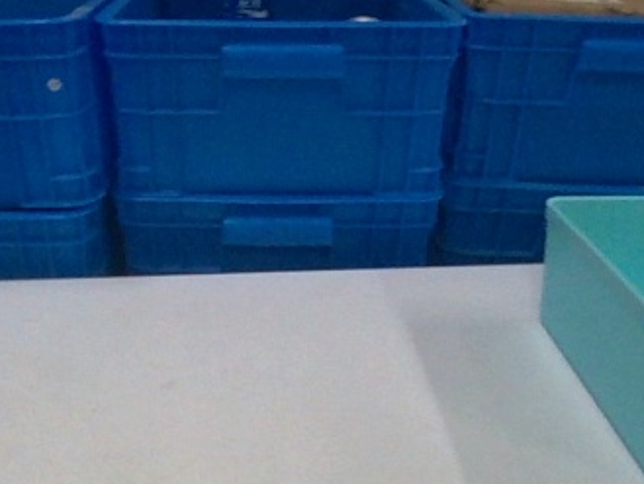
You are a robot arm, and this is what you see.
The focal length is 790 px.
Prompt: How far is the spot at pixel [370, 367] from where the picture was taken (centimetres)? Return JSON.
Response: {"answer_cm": 58.6}

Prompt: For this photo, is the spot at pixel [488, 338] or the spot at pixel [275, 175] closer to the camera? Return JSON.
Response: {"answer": "spot at pixel [488, 338]"}

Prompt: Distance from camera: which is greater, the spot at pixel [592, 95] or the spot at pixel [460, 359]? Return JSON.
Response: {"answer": "spot at pixel [592, 95]"}

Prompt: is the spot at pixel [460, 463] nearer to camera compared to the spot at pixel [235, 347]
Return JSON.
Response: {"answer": true}

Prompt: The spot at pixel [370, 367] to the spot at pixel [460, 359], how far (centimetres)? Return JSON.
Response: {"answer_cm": 7.0}

